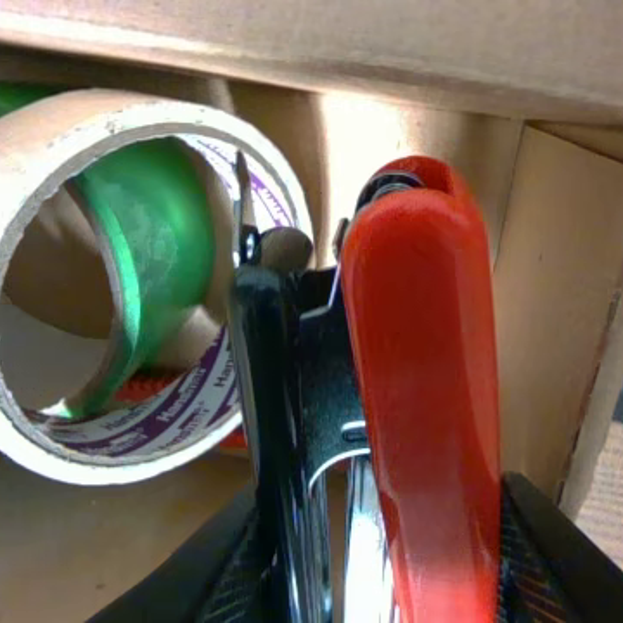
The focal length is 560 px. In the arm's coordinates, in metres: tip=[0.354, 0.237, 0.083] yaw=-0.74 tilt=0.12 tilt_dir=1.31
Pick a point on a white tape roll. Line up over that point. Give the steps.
White tape roll: pixel (9, 170)
Spot straight below the gripper: (393, 515)
Offset right in the picture ≈ -0.071 m
Offset up in the picture ≈ 0.054 m
Picture right, in the arm's axes = (cos(yaw), sin(yaw)) = (cos(-0.74), sin(-0.74)) = (0.738, -0.674)
Picture up, in the arm's axes = (-sin(yaw), cos(yaw)) = (0.674, 0.738)
Move = offset right · picture right + offset up · picture up = -0.071 · (0.738, -0.674) + 0.054 · (0.674, 0.738) = (-0.016, 0.088) m
New position = tip + move = (0.354, 0.237) + (-0.016, 0.088) = (0.338, 0.325) m
Length of the move = √((-0.016)² + 0.088²) = 0.089 m
Lined up to begin with (within 0.02 m)? 0.089 ≥ 0.02, so no
